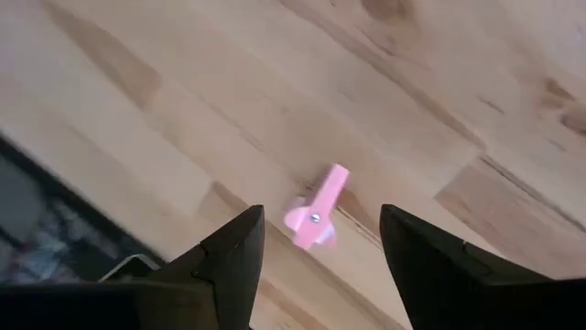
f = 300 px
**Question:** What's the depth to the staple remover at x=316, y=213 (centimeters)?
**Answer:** 16.9 centimeters

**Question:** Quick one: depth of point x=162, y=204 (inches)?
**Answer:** 9.3 inches

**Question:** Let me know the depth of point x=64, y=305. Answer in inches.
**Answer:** 1.4 inches

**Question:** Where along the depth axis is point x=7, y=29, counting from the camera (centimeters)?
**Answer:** 22.1 centimeters

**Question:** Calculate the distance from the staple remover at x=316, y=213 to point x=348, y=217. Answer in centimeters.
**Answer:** 3.9 centimeters

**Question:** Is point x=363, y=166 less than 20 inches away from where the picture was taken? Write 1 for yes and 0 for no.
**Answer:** 1

